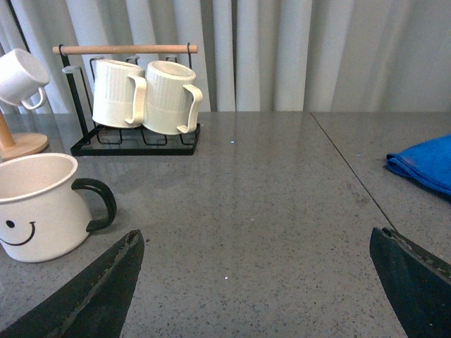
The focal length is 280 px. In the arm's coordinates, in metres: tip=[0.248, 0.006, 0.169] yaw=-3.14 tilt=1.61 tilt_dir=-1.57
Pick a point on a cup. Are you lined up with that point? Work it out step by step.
Cup: at (46, 218)
Going straight down, the gripper lands: below the picture
Error right in the picture ≈ -0.184 m
Error up in the picture ≈ 0.137 m
Picture right, in the arm's axes = (cos(yaw), sin(yaw)) = (cos(-3.14), sin(-3.14)) = (-1.000, -0.002)
Picture up, in the arm's axes = (-sin(yaw), cos(yaw)) = (0.002, -1.000)
Move = error right × picture right + error up × picture up = -0.184 × (-1.000, -0.002) + 0.137 × (0.002, -1.000) = (0.184, -0.137) m
Target = tip + move = (0.248, 0.006) + (0.184, -0.137) = (0.432, -0.131) m
Distance to move = √(0.184² + (-0.137)²) = 0.229 m
Lined up (within 0.02 m)? 0.229 ≥ 0.02, so no
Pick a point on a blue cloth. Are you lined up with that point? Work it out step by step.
Blue cloth: at (425, 162)
Going straight down, the gripper lands: below the picture
Error right in the picture ≈ 0.294 m
Error up in the picture ≈ 0.308 m
Picture right, in the arm's axes = (cos(yaw), sin(yaw)) = (cos(-3.14), sin(-3.14)) = (-1.000, -0.002)
Picture up, in the arm's axes = (-sin(yaw), cos(yaw)) = (0.002, -1.000)
Move = error right × picture right + error up × picture up = 0.294 × (-1.000, -0.002) + 0.308 × (0.002, -1.000) = (-0.293, -0.309) m
Target = tip + move = (0.248, 0.006) + (-0.293, -0.309) = (-0.045, -0.303) m
Distance to move = √((-0.293)² + (-0.309)²) = 0.426 m
Lined up (within 0.02 m)? 0.426 ≥ 0.02, so no
